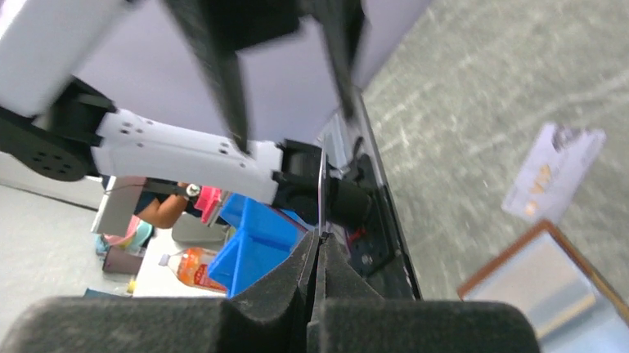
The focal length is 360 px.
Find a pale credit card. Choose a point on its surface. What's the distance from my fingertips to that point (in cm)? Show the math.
Where the fingertips would meet: pixel (320, 239), depth ≈ 14.9 cm
Pale credit card: pixel (563, 154), depth ≈ 29.3 cm
Forward = object depth − fingertip depth = 29.3 − 14.9 = 14.4 cm
Right of the fingertips ≈ 19.6 cm
Down from the fingertips ≈ -5.2 cm
Straight-line distance = √(forward² + right² + down²) = √(14.4² + 19.6² + (-5.2)²) = 24.9 cm
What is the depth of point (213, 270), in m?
0.716
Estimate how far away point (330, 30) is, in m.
0.138
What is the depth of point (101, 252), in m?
2.797
